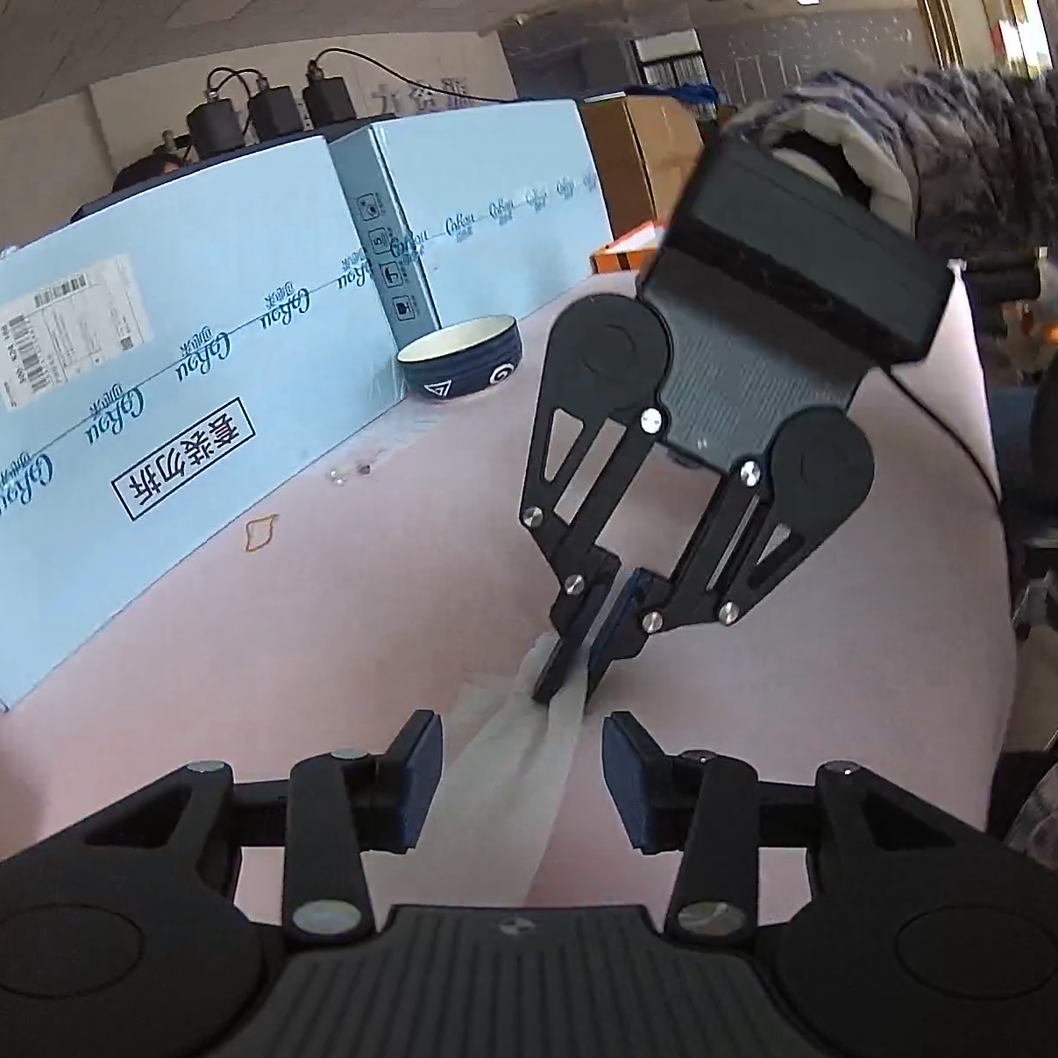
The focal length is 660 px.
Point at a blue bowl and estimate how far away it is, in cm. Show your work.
Position in the image: (461, 356)
Edges: (404, 378), (521, 340)
Size in pixels = sqrt((521 - 404)^2 + (378 - 340)^2) = 123 px
True size: about 10.8 cm
Distance = focal length * true size / size in pixels = 660 * 10.8 / 123 = 58.0 cm
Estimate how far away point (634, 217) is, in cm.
109.0
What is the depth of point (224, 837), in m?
0.081
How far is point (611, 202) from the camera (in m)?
1.088
